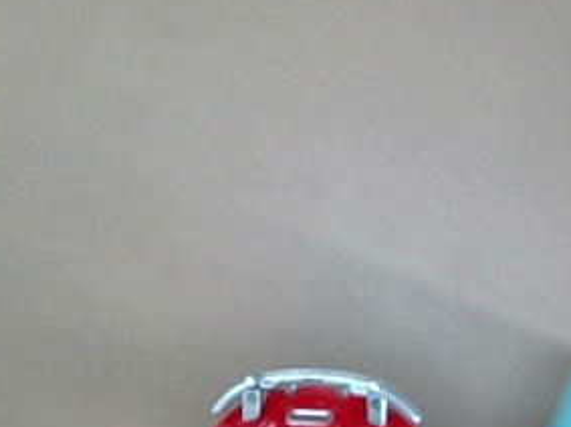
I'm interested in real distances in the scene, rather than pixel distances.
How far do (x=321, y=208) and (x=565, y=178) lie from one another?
9.5 cm

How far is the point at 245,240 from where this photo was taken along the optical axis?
0.311 meters

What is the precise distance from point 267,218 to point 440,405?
10.0cm

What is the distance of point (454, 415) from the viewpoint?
290 millimetres

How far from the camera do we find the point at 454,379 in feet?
0.957

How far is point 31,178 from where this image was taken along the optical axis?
1.077 feet

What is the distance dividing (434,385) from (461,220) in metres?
0.065

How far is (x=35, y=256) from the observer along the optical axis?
324 millimetres

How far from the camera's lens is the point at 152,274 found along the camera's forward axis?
0.315 m

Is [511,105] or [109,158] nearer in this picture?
[511,105]

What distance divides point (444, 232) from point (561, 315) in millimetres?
55

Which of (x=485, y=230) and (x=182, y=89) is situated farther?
(x=182, y=89)

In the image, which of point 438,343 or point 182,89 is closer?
point 438,343

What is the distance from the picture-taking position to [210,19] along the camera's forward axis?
1.067ft

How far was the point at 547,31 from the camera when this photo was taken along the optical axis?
30.4cm

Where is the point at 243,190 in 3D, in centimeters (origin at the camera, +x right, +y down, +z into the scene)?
(-1.6, -0.9, 31.4)

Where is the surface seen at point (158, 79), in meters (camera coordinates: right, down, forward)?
(-0.050, -0.053, 0.325)

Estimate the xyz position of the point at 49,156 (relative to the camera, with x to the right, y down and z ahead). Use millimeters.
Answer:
(-94, -22, 328)

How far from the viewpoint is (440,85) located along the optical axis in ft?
1.009

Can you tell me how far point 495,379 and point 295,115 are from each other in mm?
129

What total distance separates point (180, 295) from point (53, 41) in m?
0.115
